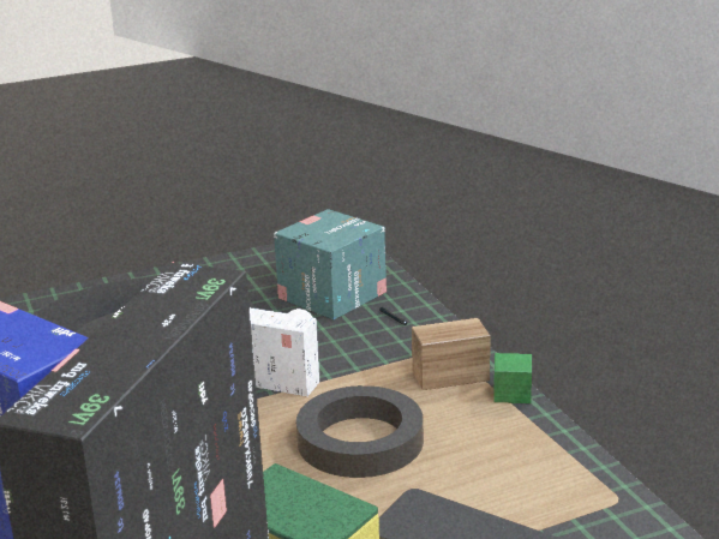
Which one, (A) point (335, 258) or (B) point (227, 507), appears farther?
(A) point (335, 258)

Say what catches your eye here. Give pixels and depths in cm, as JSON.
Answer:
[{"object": "box", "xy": [330, 263], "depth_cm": 124.2}, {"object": "cube", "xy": [513, 378], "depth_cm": 109.4}, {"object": "block", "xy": [450, 353], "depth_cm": 112.0}, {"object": "sponge", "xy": [316, 517], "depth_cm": 88.9}]

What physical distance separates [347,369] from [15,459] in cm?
63.4

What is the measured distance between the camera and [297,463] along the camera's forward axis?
1026mm

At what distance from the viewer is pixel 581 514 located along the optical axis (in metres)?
0.950

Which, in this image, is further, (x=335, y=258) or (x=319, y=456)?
(x=335, y=258)

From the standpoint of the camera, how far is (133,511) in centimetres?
59.7

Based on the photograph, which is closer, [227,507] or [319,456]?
[227,507]

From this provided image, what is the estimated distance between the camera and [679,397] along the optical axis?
2.633m

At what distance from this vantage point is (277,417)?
109.7cm

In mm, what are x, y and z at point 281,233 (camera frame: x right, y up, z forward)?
(-86, 39, 1287)

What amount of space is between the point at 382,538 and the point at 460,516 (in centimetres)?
6.7

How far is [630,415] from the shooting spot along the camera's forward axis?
257.3 cm

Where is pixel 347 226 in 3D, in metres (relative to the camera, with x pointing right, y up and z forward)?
(-0.013, 0.048, 1.298)

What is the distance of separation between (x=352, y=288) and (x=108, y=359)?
2.243ft

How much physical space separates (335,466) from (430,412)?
0.130m

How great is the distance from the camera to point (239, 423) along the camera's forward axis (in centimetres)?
71.7

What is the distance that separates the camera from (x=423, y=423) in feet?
3.410
